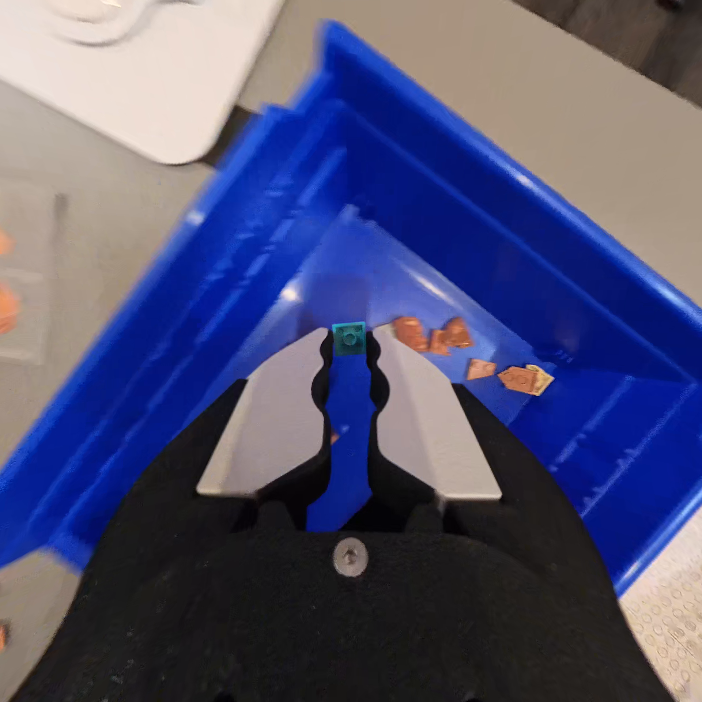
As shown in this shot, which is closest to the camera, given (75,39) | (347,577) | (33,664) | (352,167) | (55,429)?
(347,577)

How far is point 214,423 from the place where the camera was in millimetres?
79

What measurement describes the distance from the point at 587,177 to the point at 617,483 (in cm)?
19.6

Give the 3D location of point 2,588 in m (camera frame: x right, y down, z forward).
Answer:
(-0.267, 0.182, 0.226)

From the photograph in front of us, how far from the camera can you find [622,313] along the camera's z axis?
0.410ft

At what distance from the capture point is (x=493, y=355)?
0.679 feet

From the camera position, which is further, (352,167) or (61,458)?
(352,167)

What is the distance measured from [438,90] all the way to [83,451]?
29.9 cm

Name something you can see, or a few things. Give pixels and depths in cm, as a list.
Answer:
- teal plate (348, 343): 14.4 cm
- bright blue bin (532, 212): 11.1 cm

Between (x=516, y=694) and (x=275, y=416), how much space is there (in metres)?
0.066

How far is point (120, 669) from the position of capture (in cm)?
3.8

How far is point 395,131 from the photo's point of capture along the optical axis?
0.120 metres

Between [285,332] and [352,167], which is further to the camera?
[285,332]

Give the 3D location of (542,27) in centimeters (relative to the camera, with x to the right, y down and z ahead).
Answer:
(12.8, -21.6, 19.7)

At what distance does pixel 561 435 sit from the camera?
0.553 ft

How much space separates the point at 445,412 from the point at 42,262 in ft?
0.945

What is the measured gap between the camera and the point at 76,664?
0.040 m

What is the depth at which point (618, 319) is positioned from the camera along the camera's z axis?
12.9 centimetres
